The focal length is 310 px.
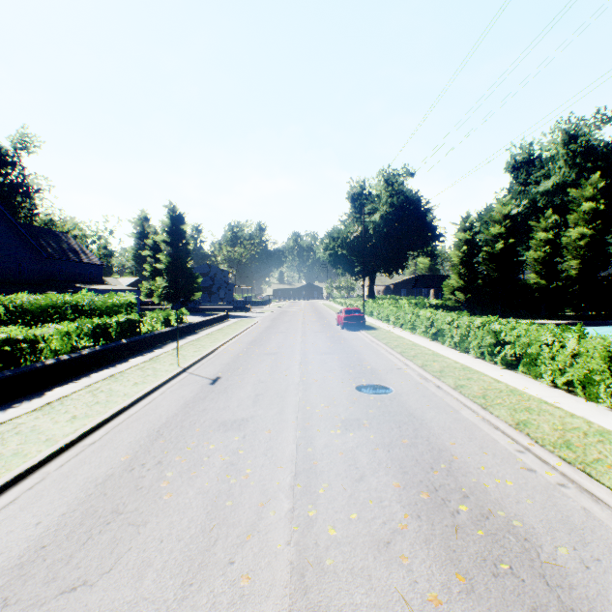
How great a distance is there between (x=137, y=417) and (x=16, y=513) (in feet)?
10.7

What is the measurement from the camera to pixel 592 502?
4.36 m

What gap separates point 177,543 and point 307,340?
15.3 m

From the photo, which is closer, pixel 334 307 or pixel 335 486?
pixel 335 486

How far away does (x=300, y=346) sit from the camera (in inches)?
664

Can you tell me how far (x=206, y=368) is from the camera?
476 inches

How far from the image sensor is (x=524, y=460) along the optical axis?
214 inches

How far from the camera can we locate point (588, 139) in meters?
40.3

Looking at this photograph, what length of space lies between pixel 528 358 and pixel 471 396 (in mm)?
3252

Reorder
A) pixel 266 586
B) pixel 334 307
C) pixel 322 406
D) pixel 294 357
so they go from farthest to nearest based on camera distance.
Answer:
pixel 334 307, pixel 294 357, pixel 322 406, pixel 266 586

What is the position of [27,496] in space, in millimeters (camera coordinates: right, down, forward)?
(-4093, 2806, 4544)

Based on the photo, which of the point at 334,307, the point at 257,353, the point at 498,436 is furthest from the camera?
the point at 334,307

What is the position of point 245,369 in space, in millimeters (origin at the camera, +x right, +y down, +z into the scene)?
(-2342, 2469, 11878)

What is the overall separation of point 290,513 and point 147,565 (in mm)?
1704

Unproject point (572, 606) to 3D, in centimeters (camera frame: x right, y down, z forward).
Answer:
(251, 284, 290)

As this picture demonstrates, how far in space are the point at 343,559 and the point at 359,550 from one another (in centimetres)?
22

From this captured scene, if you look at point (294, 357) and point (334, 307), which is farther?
point (334, 307)

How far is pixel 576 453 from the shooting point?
543cm

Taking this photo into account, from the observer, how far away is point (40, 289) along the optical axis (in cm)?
2904

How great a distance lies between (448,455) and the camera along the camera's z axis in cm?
559

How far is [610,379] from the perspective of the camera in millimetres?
7426

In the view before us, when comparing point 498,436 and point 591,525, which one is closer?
point 591,525

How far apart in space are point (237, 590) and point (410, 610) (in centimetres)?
167
